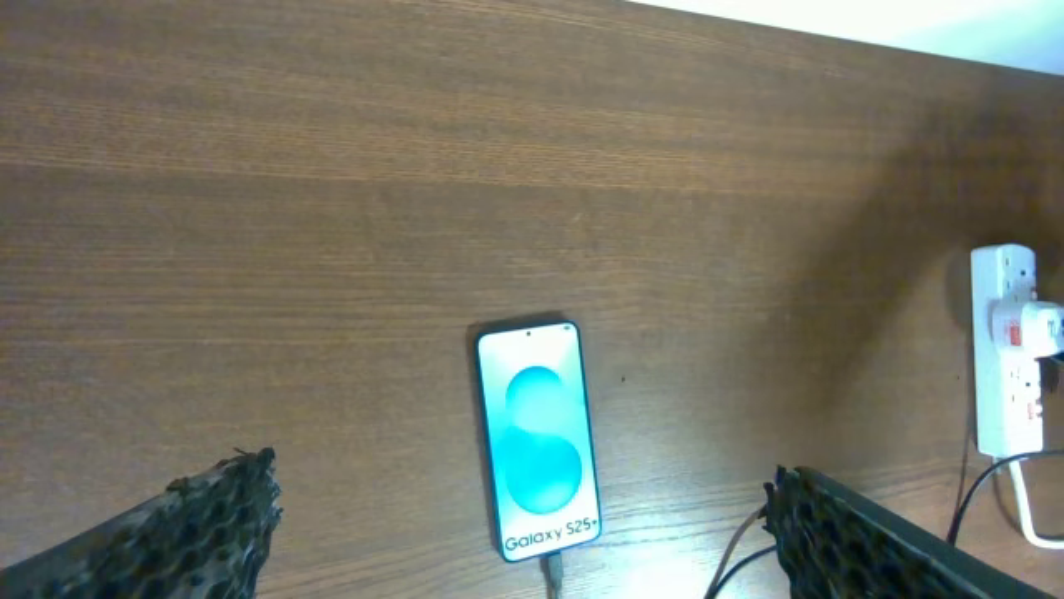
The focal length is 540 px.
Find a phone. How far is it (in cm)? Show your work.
Pixel: (529, 358)
Edge pixels: (525, 328), (553, 550)
Size in the image = sqrt((553 - 525)**2 + (550 - 328)**2) = 224 px
Physical size ~ 15.6 cm
Depth = focal length * physical size / size in the image = 540 * 15.6 / 224 = 37.6 cm
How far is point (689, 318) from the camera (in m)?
0.426
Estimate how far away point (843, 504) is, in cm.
8.0
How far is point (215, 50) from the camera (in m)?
0.324
